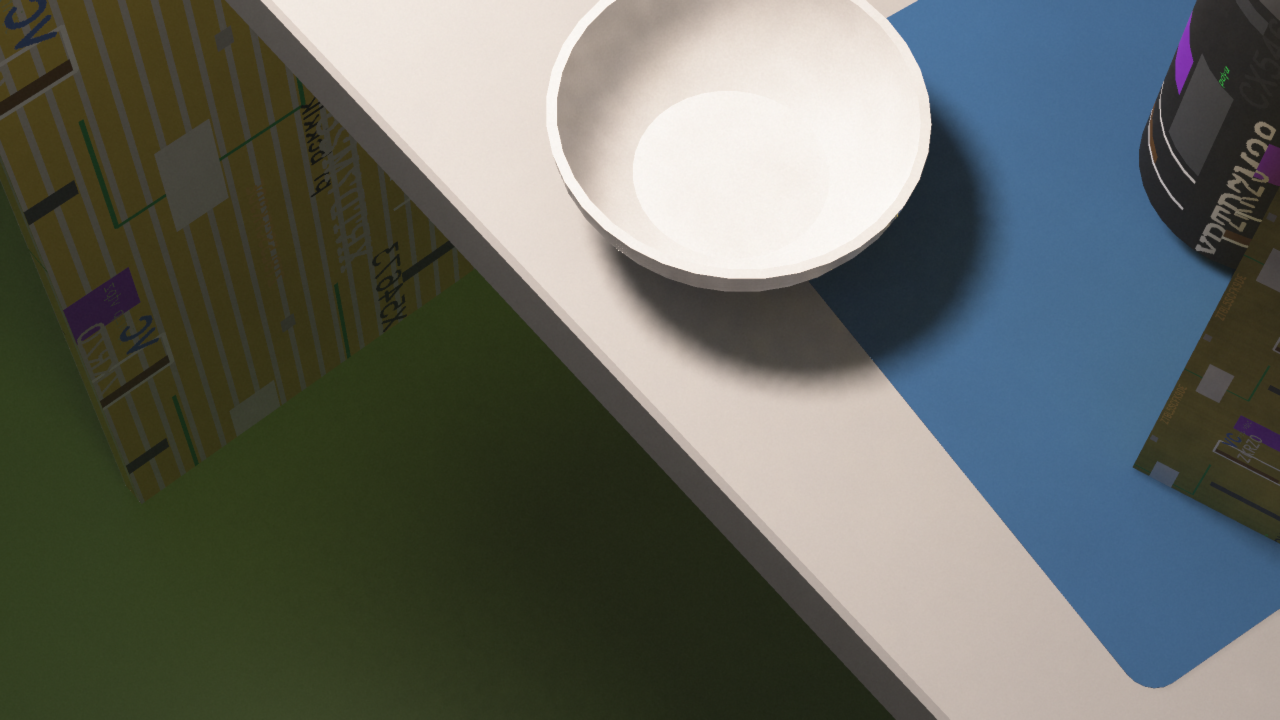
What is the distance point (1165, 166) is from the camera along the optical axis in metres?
0.658

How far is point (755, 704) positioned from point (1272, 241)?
1.063 meters

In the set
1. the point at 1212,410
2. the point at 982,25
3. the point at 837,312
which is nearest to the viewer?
the point at 1212,410

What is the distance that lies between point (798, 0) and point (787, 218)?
0.215ft

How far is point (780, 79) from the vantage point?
0.689 metres

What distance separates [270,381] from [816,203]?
0.987 m

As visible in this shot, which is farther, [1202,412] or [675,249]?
[675,249]

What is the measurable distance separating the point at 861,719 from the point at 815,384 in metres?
0.937

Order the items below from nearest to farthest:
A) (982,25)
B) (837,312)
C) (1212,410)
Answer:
1. (1212,410)
2. (837,312)
3. (982,25)

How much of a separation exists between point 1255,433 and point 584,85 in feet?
0.707

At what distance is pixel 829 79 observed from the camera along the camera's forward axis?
683 mm

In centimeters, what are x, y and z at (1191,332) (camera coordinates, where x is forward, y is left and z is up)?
(66.2, -16.0, 0.8)

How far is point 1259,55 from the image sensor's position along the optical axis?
23.20 inches

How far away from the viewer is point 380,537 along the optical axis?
5.258 feet

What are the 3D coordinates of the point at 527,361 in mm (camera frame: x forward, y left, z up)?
(1670, 82, -1)

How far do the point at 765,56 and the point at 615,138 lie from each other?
5.3cm

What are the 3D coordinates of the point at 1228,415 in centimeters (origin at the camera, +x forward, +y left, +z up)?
(59.4, -15.3, -1.4)

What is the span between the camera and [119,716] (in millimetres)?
1537

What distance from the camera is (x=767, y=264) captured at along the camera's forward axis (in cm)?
66.0

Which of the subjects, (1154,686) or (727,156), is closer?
(1154,686)

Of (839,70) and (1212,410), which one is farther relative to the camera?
(839,70)

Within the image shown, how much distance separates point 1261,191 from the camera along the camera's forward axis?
0.630 m

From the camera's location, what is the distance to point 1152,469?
636mm
